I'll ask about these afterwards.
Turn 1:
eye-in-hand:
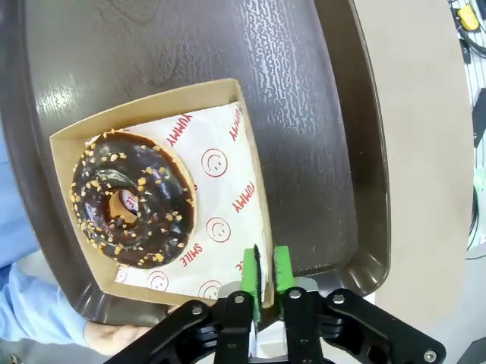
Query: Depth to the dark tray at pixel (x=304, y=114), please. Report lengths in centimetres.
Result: 37.2 cm
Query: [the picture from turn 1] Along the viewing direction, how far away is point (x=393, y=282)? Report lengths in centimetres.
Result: 46.2 cm
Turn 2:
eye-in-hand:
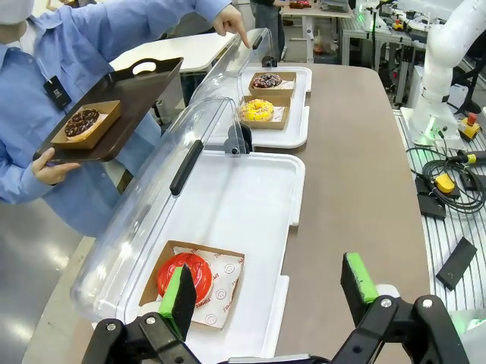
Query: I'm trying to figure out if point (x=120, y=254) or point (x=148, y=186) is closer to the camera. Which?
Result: point (x=120, y=254)
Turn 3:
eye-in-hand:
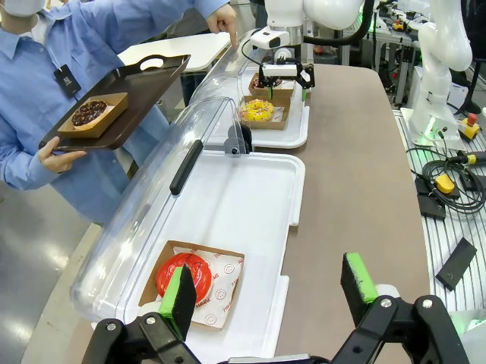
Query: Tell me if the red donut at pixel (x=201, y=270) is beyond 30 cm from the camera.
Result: yes
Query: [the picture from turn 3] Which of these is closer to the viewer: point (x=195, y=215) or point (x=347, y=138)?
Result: point (x=195, y=215)
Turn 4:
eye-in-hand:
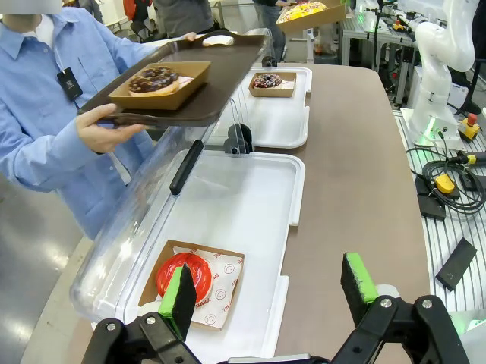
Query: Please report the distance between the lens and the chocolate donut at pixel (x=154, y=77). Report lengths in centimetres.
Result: 41.1 cm
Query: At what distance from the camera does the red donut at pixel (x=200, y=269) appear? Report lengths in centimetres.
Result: 42.2 cm
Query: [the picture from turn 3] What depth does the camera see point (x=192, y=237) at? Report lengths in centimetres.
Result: 50.0 cm
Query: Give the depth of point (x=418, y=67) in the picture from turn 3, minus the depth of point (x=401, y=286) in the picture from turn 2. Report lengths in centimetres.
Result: 137.3 cm
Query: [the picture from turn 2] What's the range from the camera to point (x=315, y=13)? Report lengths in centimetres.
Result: 175.8 cm
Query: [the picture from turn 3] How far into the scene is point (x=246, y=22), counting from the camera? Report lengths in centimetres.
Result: 321.1 cm
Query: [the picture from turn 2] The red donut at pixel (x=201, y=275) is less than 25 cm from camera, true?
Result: no
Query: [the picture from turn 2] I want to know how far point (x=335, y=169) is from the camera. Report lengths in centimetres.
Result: 58.3 cm
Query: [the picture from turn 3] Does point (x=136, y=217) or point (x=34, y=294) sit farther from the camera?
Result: point (x=34, y=294)
